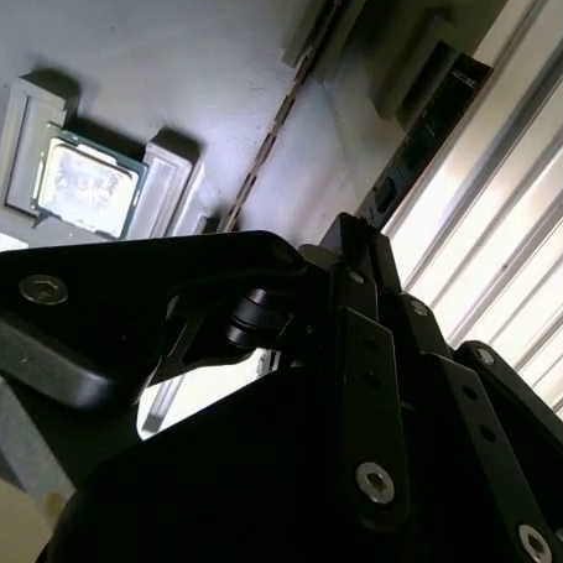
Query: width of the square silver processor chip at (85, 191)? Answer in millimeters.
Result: Best guess: 33 millimeters.
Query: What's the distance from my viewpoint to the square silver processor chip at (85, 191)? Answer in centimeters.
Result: The depth is 18.5 centimeters.
